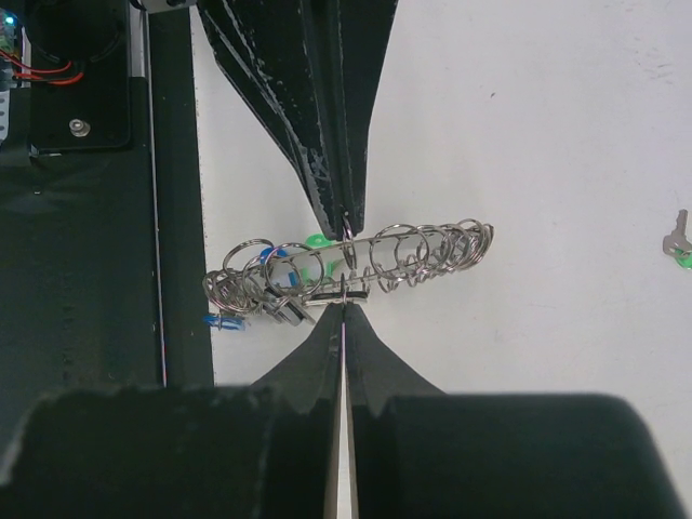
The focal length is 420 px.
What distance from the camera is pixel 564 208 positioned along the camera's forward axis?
1.264ft

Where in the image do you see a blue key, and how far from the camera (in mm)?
(222, 322), 312 mm

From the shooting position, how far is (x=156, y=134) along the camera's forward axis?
0.341 metres

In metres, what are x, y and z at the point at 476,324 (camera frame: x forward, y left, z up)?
(0.348, -0.107, -0.049)

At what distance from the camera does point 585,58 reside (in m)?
0.426

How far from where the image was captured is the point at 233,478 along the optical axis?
29 millimetres

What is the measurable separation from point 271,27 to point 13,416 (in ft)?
1.023

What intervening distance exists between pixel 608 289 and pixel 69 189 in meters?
0.453

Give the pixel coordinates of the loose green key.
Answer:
(682, 258)

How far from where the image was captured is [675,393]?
1.195ft

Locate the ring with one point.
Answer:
(350, 254)

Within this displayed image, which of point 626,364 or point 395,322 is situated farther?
point 626,364

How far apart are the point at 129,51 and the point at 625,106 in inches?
18.37

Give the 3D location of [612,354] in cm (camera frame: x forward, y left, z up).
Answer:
(36.3, -23.0, -7.7)

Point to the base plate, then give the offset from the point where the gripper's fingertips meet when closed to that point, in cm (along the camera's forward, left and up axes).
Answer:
(87,270), offset (15.3, 18.7, 1.3)

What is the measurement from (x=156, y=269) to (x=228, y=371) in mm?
94

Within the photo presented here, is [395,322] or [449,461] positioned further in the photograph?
[395,322]

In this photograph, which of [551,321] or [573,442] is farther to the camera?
[551,321]

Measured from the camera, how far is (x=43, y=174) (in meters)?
0.311

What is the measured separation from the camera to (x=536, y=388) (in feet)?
1.133

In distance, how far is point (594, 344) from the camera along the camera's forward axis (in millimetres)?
362
